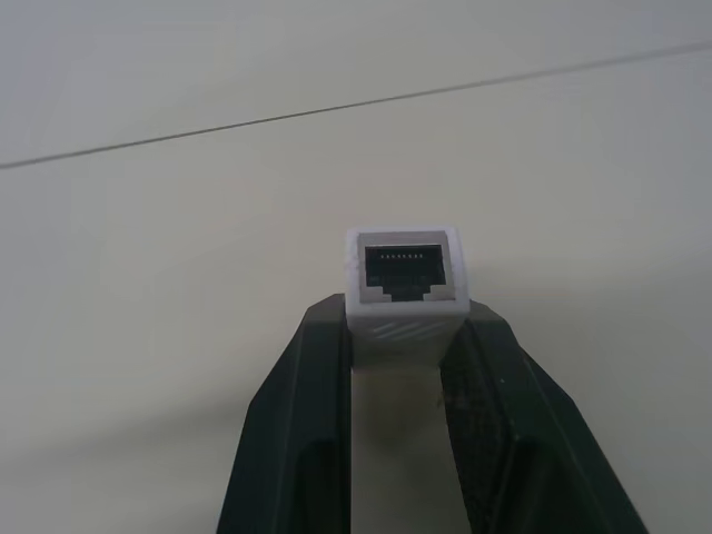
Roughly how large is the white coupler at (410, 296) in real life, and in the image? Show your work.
Real size: about 2.1 cm
Edge pixels: (345, 298), (468, 295)
Apparent size = sqrt((468 - 345)^2 + (298 - 295)^2) = 123 px
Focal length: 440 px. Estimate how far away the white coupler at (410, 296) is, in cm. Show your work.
Distance from the camera = focal length * real size / apparent size = 440 * 2.1 / 123 = 7.5 cm
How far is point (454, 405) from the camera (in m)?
0.08
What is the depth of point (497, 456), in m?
0.06
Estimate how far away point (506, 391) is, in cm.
6.4
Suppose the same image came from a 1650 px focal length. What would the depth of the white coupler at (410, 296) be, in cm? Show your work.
Distance from the camera = focal length * real size / apparent size = 1650 * 2.1 / 123 = 28.2 cm
